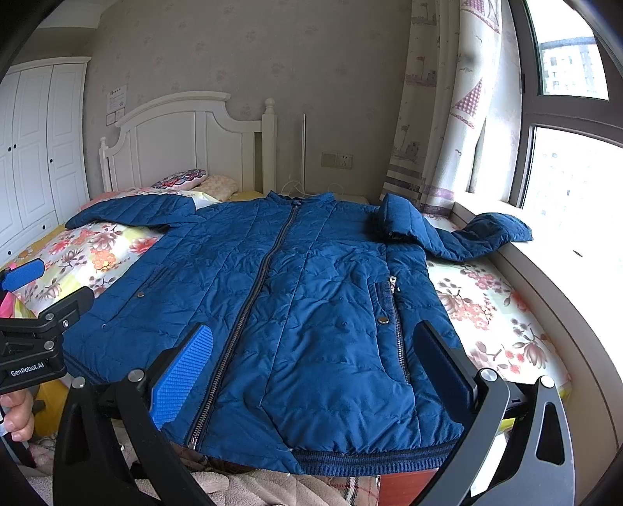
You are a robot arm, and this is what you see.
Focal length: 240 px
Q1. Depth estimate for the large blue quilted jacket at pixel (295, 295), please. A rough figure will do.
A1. about 26 cm

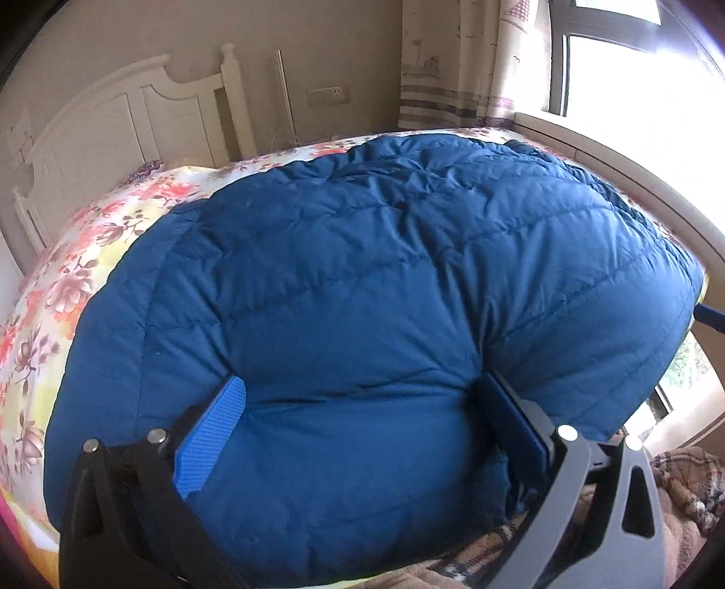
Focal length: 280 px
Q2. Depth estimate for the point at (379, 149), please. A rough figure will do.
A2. about 23 cm

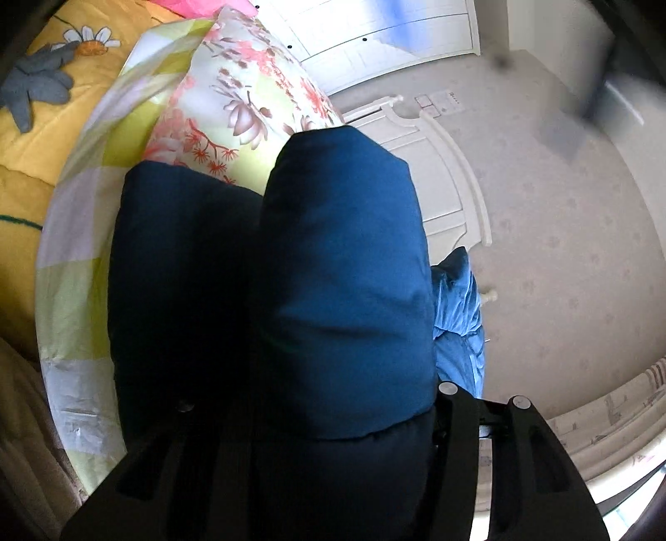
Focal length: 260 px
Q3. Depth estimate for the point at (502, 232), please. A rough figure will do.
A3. about 114 cm

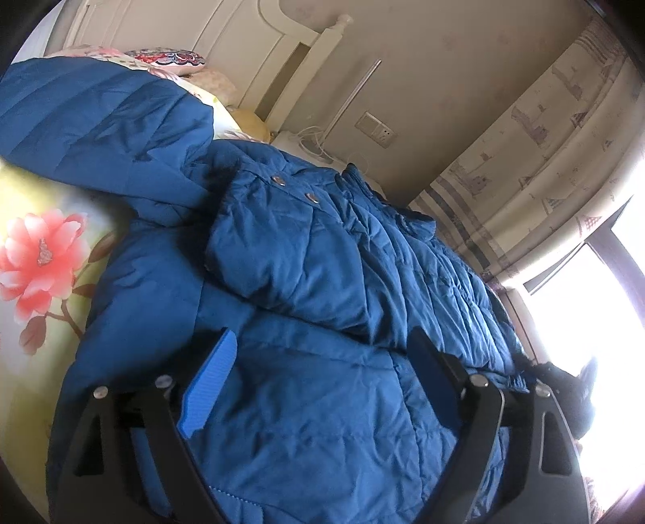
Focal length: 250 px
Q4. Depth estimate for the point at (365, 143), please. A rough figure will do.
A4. about 96 cm

